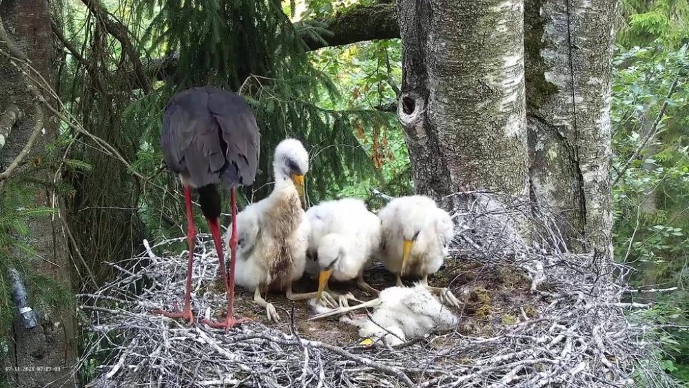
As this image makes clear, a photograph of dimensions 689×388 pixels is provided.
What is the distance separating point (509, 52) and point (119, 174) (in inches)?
88.9

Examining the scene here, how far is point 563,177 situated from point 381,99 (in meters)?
2.49

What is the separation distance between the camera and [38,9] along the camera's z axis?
3.31 m

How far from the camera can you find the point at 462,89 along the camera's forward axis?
354 cm

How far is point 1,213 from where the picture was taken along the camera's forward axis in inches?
85.2

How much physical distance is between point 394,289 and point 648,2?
23.8 feet

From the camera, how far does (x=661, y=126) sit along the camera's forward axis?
735 centimetres

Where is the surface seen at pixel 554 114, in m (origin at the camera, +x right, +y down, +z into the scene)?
(1.22, -0.47, 3.89)

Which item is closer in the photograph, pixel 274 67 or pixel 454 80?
pixel 454 80

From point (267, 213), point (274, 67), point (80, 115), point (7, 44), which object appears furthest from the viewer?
point (274, 67)

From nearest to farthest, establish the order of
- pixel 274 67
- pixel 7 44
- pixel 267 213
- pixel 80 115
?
pixel 7 44 → pixel 267 213 → pixel 80 115 → pixel 274 67

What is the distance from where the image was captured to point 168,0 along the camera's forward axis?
4.32 meters

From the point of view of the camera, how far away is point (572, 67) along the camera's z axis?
380 cm

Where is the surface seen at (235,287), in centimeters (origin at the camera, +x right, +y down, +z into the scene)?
(-59, 50, 358)

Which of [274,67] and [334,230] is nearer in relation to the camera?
[334,230]

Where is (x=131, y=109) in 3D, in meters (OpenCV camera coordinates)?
(-1.25, -0.49, 3.92)

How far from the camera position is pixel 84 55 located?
409 centimetres

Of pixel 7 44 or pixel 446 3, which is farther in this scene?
pixel 446 3

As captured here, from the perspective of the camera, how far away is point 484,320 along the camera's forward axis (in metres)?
3.03

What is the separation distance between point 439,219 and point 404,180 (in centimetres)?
181

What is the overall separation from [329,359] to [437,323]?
734 millimetres

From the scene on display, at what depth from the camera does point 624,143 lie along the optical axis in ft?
24.0

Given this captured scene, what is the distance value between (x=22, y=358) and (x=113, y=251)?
806 mm
